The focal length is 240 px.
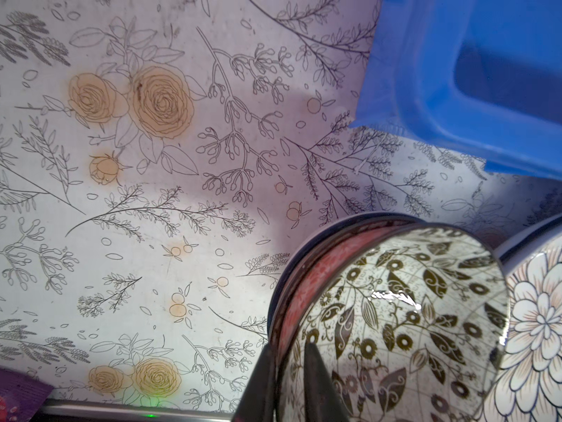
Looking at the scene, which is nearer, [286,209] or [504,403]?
[286,209]

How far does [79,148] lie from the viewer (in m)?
0.16

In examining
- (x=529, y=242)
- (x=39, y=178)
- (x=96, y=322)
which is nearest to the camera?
(x=529, y=242)

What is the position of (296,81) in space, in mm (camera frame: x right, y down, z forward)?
(10, -77, 155)

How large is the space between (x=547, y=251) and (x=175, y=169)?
27.5 centimetres

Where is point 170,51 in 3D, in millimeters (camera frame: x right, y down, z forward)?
(-66, -89, 150)

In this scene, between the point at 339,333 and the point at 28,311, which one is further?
the point at 28,311

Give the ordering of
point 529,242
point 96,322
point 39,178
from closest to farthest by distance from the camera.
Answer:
point 529,242
point 39,178
point 96,322

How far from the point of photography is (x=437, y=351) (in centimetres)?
13.0

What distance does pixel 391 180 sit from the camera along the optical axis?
17.0 centimetres

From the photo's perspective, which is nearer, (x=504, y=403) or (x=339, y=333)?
(x=339, y=333)

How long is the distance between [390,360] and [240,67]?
195 mm

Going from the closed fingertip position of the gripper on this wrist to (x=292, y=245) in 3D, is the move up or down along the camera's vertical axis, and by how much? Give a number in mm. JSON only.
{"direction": "up", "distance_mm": 30}

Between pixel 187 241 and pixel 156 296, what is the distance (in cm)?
5.0

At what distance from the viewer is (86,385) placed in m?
0.20

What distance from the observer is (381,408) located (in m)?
0.13

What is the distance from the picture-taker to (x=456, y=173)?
169mm

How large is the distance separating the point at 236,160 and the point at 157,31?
81 mm

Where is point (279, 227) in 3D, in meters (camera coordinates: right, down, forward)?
(-0.001, 0.012, 0.174)

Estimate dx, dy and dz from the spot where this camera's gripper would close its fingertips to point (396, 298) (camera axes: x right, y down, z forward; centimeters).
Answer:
(7.0, -0.3, 5.3)

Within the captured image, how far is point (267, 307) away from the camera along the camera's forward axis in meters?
0.19

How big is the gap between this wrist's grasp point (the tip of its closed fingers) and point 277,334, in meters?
0.01

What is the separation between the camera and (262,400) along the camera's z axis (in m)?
0.06

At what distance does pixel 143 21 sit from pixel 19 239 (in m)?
0.16

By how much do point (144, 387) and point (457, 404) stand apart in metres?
0.23

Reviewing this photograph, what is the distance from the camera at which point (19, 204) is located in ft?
0.55

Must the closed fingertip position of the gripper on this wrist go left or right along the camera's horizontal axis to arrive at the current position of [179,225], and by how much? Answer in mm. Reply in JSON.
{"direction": "left", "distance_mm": 76}
